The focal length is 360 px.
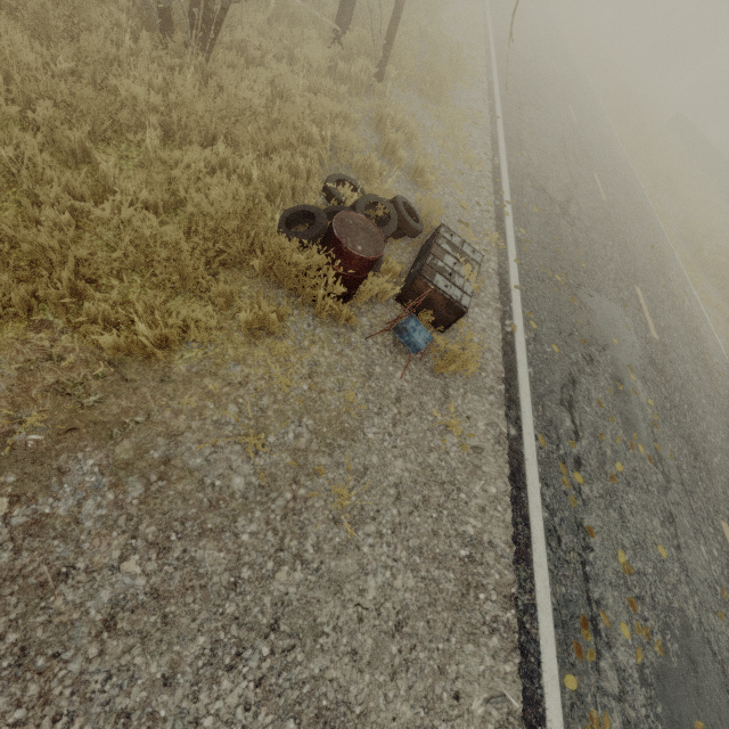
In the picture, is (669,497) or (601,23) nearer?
(669,497)

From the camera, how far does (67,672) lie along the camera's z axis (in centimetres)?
204

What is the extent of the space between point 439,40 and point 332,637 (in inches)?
487

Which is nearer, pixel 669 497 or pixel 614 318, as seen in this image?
pixel 669 497

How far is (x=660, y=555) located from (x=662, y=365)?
3923mm

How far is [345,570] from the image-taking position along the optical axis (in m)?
2.91

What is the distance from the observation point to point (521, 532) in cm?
376

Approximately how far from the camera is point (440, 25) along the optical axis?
36.6ft

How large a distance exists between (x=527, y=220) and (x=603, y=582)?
624cm

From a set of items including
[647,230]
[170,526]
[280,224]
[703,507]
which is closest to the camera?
[170,526]

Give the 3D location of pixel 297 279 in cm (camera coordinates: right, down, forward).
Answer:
(-67, -85, 367)

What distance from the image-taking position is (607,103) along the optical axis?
65.1ft

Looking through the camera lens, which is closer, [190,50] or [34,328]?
[34,328]

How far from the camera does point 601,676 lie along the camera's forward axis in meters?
3.31

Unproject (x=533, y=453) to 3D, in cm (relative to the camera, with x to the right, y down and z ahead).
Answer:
(199, 105, 429)

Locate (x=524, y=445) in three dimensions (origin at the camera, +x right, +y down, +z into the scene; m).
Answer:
(1.89, 0.96, 4.30)

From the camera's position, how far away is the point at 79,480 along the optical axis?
2.52 m

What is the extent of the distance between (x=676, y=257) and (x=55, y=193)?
1483 centimetres

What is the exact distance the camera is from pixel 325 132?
5223mm

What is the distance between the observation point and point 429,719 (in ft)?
8.87

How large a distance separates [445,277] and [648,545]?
4.02 m

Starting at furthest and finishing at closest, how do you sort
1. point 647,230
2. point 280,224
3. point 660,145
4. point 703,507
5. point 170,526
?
point 660,145
point 647,230
point 703,507
point 280,224
point 170,526
